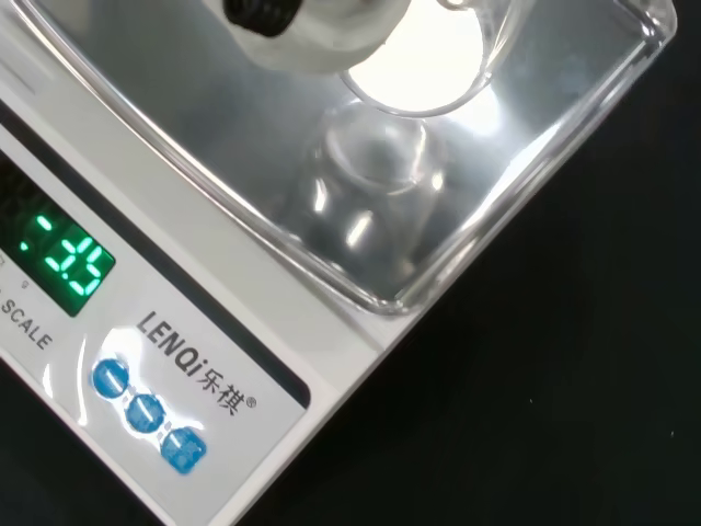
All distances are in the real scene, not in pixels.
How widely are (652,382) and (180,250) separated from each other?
194mm

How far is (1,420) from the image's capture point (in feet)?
0.813

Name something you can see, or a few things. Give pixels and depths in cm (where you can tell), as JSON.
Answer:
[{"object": "pan", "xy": [196, 119], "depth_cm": 20.2}, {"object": "beaker", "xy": [382, 164]}]

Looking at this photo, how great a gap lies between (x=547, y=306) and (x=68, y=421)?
186 millimetres

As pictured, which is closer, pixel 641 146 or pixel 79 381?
pixel 79 381

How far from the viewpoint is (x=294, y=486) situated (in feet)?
0.824

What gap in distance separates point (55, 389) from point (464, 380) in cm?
14.9

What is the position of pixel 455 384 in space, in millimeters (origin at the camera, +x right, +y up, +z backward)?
(40, -48, -267)

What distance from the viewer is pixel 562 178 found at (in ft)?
0.971

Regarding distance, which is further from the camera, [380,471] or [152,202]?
[380,471]

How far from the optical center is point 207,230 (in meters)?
0.208

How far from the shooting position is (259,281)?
20.6 centimetres

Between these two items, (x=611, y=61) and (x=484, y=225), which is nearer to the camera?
(x=484, y=225)

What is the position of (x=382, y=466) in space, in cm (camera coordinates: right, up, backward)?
(1.1, -7.7, -25.6)

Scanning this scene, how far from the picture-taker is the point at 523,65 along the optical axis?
0.225 m

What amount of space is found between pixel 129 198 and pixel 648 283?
0.211 m

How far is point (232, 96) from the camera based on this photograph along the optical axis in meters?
0.207

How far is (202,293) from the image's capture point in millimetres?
207
